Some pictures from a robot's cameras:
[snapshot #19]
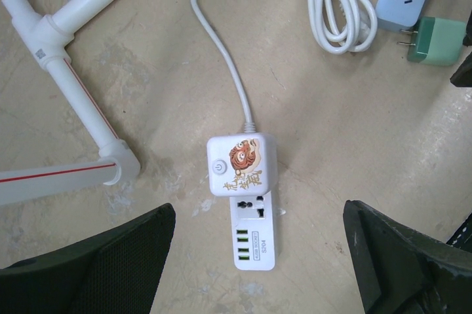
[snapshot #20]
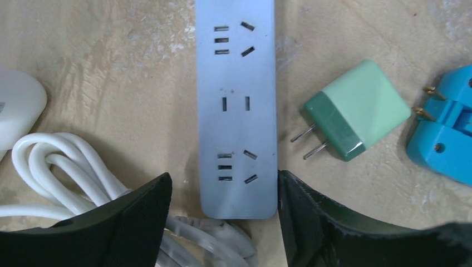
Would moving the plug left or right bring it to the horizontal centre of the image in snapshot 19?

Left.

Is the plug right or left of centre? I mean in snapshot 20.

Right.

